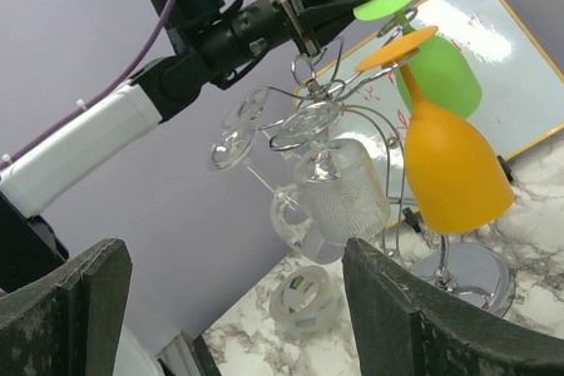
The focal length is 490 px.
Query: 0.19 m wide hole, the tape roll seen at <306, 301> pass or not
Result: Yes
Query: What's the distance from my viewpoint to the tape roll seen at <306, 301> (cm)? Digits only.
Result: 73.6
